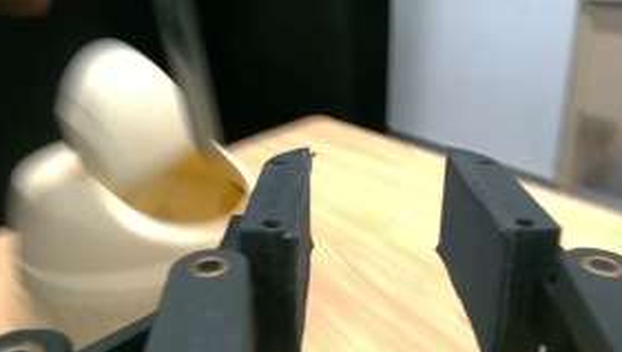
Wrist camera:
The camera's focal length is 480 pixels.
At what distance from the camera does the spot near x=107, y=209 appear (metres)? Digits only.
0.225
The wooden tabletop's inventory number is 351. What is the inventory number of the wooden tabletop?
351
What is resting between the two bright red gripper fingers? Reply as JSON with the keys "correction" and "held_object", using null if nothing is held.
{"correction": "The gripper fingers are dark grey or black, not bright red.", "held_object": null}
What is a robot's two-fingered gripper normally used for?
Grasping and holding objects
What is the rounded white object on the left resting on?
A light wooden surface
